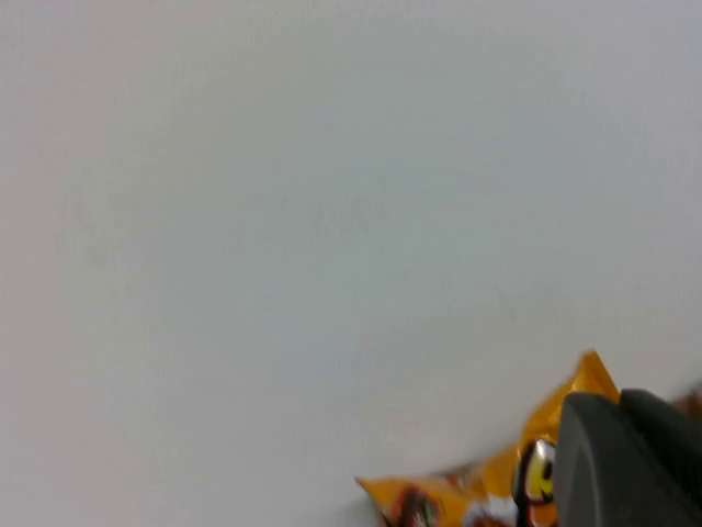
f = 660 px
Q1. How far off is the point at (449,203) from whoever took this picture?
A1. The camera's distance to the point at (449,203) comes out to 56.4 centimeters.

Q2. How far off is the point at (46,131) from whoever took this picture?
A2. The camera's distance to the point at (46,131) comes out to 50.6 centimeters.

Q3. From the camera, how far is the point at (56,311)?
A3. From the viewpoint of this photo, the point at (56,311) is 53.3 centimeters away.

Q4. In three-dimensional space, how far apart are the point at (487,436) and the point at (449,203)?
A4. The real-world distance between the point at (487,436) and the point at (449,203) is approximately 21.9 centimeters.

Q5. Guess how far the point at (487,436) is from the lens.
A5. Relative to the camera, the point at (487,436) sits at a depth of 61.2 centimeters.

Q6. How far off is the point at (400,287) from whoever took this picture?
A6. The point at (400,287) is at a depth of 57.0 centimeters.

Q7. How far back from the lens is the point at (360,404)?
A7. Looking through the camera, the point at (360,404) is about 58.6 centimeters away.

